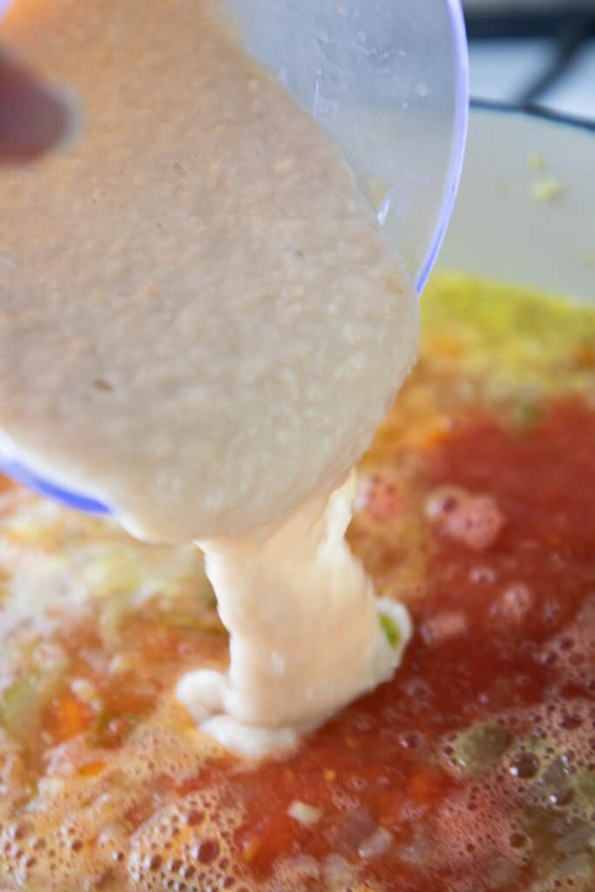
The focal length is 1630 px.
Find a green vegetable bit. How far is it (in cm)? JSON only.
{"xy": [481, 746], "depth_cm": 30.7}
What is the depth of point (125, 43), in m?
0.284
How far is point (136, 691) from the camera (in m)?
0.321
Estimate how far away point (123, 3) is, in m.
0.285
